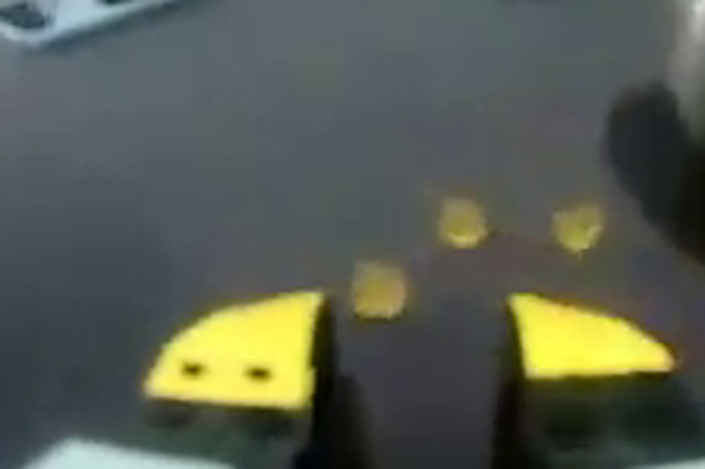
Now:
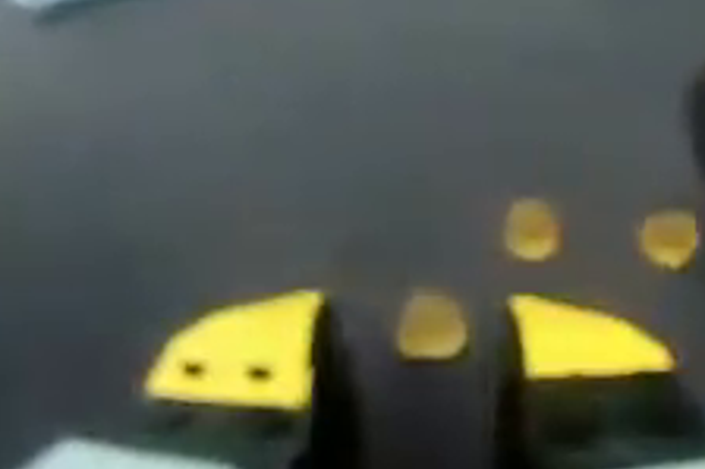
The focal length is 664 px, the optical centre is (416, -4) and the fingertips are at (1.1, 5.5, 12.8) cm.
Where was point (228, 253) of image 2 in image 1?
[207, 262]
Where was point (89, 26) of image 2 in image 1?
[74, 60]
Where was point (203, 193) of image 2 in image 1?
[184, 207]
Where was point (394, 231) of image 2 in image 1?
[349, 234]
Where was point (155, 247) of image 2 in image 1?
[145, 252]
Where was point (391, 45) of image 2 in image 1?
[345, 80]
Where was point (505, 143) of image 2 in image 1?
[448, 163]
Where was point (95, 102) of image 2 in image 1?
[85, 127]
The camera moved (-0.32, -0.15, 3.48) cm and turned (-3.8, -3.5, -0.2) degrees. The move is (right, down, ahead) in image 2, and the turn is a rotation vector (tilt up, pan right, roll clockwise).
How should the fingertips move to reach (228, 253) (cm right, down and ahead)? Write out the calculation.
Match in image 1: (207, 262)
Lens distortion: too large to triangulate
Depth by eye: about 15.6 cm
Right of the camera: about -4.8 cm
Down from the camera: about 6.6 cm
Offset = (right, down, depth) - fingertips = (-4.8, 6.6, 15.6) - (1.1, 5.5, 12.8) = (-5.9, 1.1, 2.8) cm
Is that point where the fingertips would close? no
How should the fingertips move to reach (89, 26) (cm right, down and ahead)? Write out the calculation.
Match in image 1: (74, 60)
Lens distortion: too large to triangulate
Depth by eye: about 29.1 cm
Right of the camera: about -15.7 cm
Down from the camera: about 1.5 cm
Offset = (right, down, depth) - fingertips = (-15.7, 1.5, 29.1) - (1.1, 5.5, 12.8) = (-16.8, -4.0, 16.3) cm
Is that point where the fingertips would close? no
